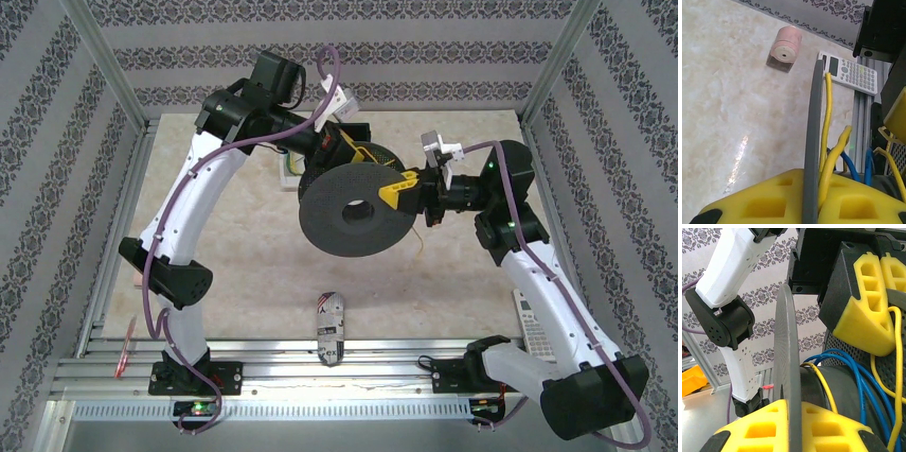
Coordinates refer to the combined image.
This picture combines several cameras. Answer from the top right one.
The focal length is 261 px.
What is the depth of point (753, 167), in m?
0.469
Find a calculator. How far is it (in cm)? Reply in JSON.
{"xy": [855, 73], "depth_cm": 66.4}
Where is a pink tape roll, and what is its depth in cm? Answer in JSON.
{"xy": [786, 47], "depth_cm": 53.4}
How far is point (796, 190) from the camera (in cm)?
7.5
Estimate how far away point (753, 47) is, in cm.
61.2
